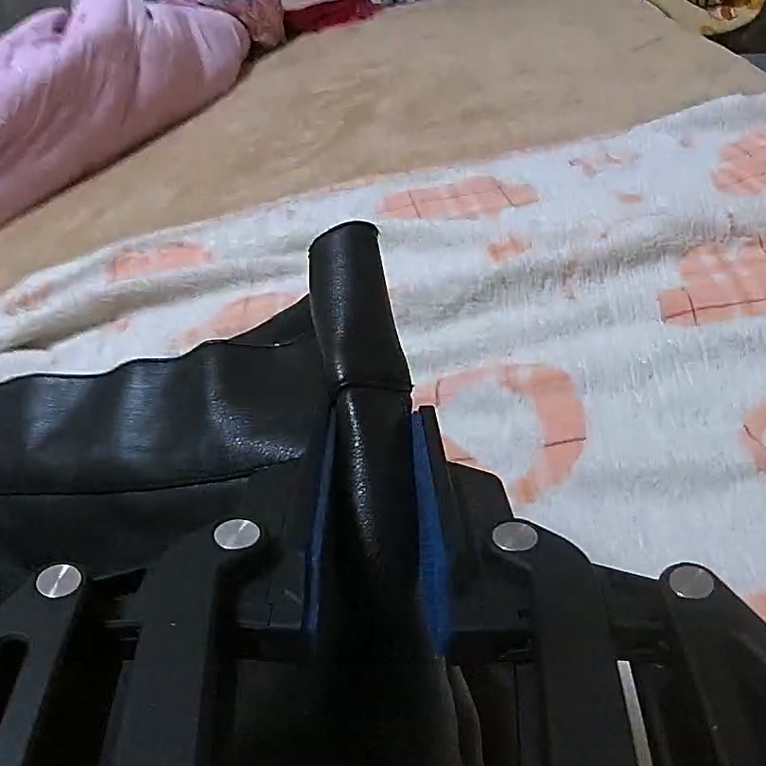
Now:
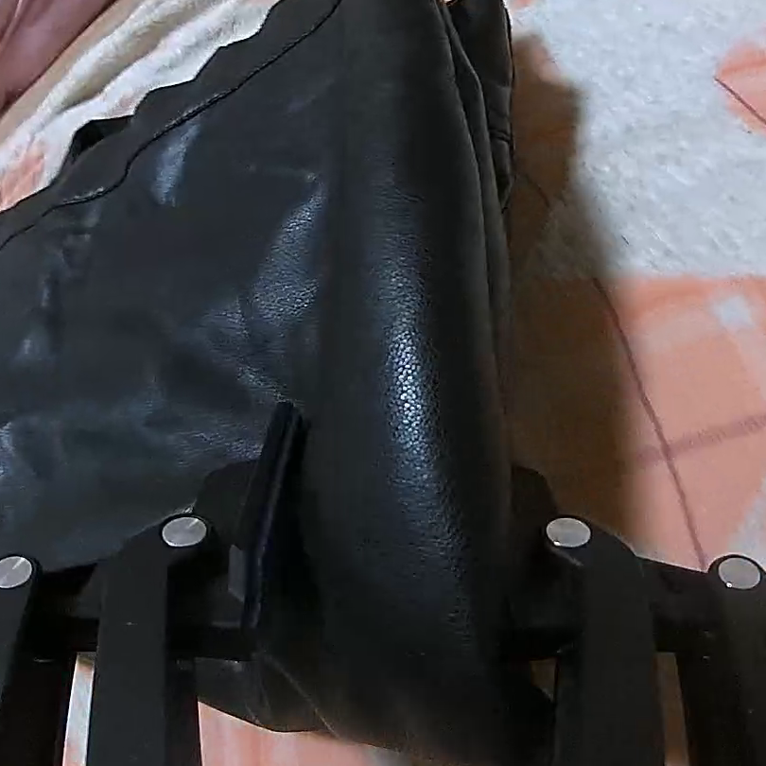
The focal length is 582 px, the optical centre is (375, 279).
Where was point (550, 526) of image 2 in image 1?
on the gripper
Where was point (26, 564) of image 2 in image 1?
on the gripper
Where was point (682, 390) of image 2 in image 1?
out of view
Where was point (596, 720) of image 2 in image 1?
on the gripper
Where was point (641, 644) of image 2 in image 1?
on the gripper
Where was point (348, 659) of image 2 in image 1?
on the gripper
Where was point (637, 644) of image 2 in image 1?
on the gripper
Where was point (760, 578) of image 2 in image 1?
on the gripper
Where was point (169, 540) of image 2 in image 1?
on the gripper
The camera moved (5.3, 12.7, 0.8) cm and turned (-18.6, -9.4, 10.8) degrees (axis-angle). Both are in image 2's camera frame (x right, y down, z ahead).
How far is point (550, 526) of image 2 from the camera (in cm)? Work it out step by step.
In image 1: it moves with the camera, so can't triangulate
Estimated depth ~ 7.7 cm
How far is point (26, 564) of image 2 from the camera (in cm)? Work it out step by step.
In image 1: it moves with the camera, so can't triangulate
Estimated depth ~ 6.6 cm
